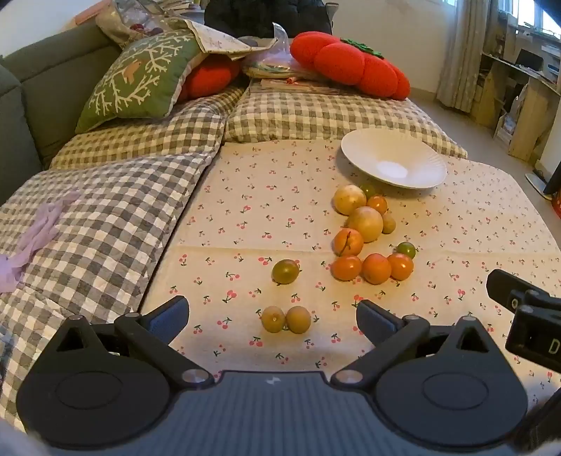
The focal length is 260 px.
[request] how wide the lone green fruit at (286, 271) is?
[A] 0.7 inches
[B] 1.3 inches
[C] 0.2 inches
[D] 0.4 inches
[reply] [B] 1.3 inches
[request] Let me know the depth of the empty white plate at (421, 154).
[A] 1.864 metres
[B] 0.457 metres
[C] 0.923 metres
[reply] [B] 0.457 metres
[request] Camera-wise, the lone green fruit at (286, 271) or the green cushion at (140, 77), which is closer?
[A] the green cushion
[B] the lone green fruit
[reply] [B] the lone green fruit
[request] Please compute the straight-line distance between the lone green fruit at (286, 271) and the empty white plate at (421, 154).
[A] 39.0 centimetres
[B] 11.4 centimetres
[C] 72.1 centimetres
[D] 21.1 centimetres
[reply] [A] 39.0 centimetres
